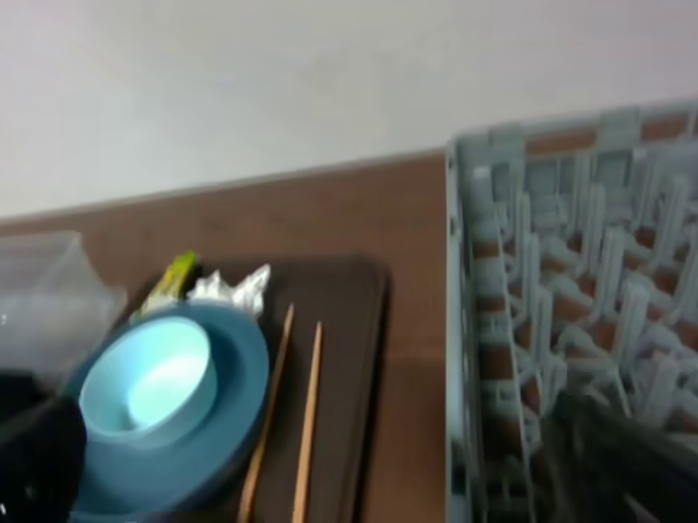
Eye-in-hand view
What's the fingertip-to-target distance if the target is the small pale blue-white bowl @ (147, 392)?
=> 38.4 cm
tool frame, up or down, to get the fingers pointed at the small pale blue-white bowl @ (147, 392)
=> Down
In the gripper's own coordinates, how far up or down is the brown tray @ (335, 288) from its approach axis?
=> Down: 15.6 cm
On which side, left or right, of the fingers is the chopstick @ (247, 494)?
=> Left
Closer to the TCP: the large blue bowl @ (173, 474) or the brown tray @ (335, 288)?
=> The large blue bowl
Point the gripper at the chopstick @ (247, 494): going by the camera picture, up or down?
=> Down
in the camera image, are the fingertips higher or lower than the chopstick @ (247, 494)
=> Higher
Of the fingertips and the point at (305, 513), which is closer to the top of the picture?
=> The fingertips
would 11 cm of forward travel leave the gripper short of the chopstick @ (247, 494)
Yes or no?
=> Yes
